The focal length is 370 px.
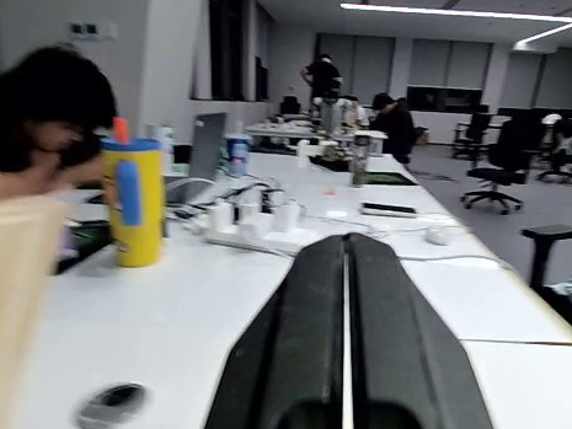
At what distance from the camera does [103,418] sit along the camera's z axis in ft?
1.14

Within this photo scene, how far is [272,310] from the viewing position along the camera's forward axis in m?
0.07

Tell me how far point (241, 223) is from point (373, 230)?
0.32 metres

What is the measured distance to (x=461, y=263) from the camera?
690 mm

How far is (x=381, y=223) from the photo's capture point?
0.93 meters

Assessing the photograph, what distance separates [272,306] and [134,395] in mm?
367

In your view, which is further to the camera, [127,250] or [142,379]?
[127,250]

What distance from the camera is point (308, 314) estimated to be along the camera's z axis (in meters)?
0.07

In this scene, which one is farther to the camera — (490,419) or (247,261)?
(247,261)

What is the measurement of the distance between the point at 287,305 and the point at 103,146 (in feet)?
2.04

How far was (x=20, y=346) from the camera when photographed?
15.7 cm

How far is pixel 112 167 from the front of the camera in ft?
2.02

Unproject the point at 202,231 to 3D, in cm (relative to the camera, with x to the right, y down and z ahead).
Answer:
(-17.8, 3.8, 83.1)

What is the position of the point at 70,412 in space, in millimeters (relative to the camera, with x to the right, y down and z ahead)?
(-194, 181, 359)

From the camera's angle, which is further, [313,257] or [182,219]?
[182,219]

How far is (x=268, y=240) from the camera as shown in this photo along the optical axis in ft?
2.38

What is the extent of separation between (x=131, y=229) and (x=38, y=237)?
524 millimetres

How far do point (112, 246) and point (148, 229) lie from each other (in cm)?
14.3

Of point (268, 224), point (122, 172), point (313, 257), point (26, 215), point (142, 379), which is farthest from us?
point (268, 224)

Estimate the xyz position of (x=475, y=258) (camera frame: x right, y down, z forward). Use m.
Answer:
(0.382, 0.089, 0.711)

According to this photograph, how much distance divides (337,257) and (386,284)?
1.4 cm

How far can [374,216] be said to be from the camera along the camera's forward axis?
993 millimetres

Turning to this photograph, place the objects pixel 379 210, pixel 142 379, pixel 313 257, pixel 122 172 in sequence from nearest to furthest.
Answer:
pixel 313 257 < pixel 142 379 < pixel 122 172 < pixel 379 210
